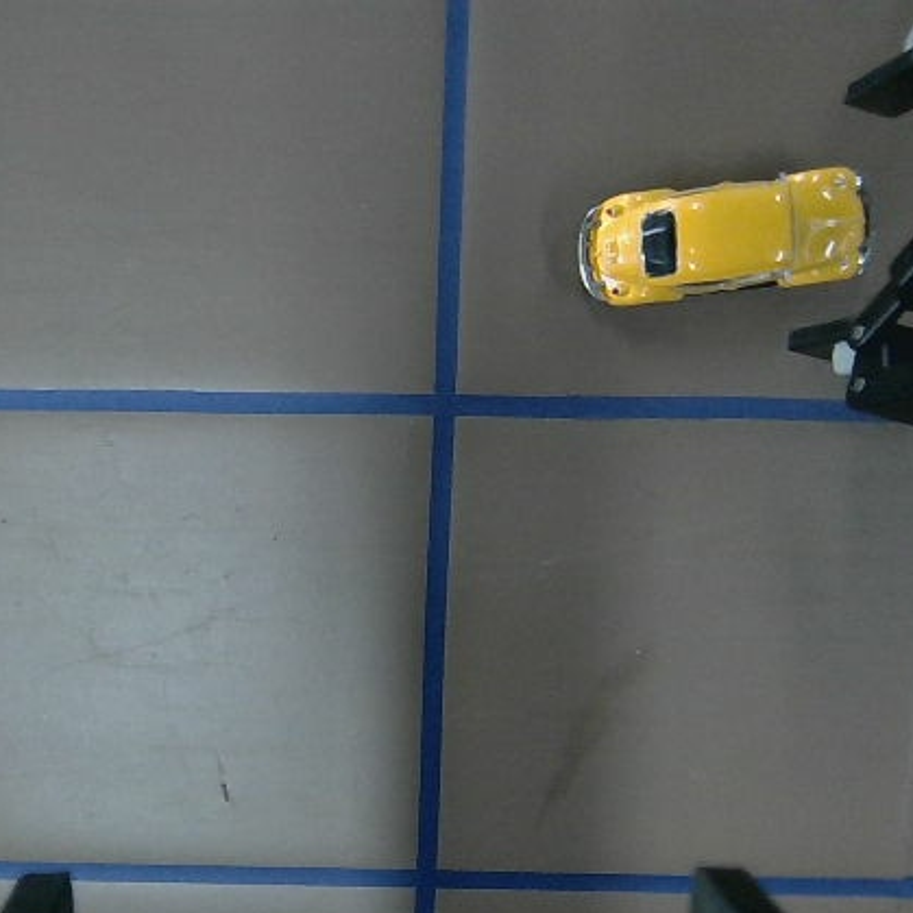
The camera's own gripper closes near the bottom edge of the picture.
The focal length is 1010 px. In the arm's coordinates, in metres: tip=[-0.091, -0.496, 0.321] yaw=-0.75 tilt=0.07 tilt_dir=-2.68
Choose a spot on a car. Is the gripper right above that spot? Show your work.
Car: at (661, 245)
Spot straight below the gripper: (353, 532)
Error right in the picture ≈ 0.123 m
Error up in the picture ≈ 0.126 m
Picture right, in the arm's axes = (cos(yaw), sin(yaw)) = (cos(-0.75), sin(-0.75)) = (0.732, -0.682)
Picture up, in the arm's axes = (-sin(yaw), cos(yaw)) = (0.682, 0.732)
Move = error right × picture right + error up × picture up = 0.123 × (0.732, -0.682) + 0.126 × (0.682, 0.732) = (0.176, 0.008) m
Goal = tip + move = (-0.091, -0.496) + (0.176, 0.008) = (0.085, -0.488) m
Distance to move = √(0.176² + 0.008²) = 0.176 m
Lined up (within 0.02 m)? 0.176 ≥ 0.02, so no
